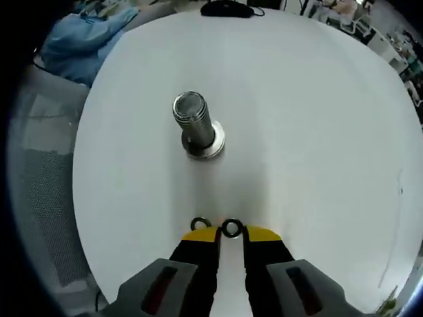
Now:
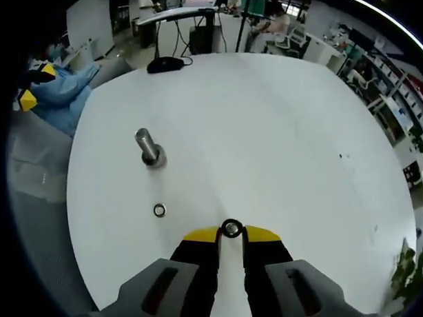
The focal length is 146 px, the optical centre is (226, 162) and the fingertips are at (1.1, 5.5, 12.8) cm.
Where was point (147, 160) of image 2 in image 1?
[191, 145]
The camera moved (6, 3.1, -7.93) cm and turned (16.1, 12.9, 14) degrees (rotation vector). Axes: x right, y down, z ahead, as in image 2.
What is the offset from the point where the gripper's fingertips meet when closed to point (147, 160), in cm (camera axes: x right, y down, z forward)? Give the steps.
In image 1: (191, 145)
Lens distortion: large, but it has little effect on this depth
Without the rotation = (191, 145) rotated by (-16.1, -12.9, -14) degrees = (155, 201)
Parallax in y = 201 - 160 = 41 px
Pixels from centre = 201 - 162 = 39 px
Depth = (focal length × move down - pixels from centre × move ahead) / parallax = (146 × 3.1 - 39 × (-7.93)) / 41 = (452.6 - (-309.27)) / 41 = 761.87 / 41 = 18.6 cm
Right of the camera ≈ -11.2 cm
Down from the camera ≈ -0.2 cm
Offset = (right, down, depth) - fingertips = (-11.2, -0.2, 18.6) - (1.1, 5.5, 12.8) = (-12.3, -5.7, 5.8) cm
Between the fingers? no
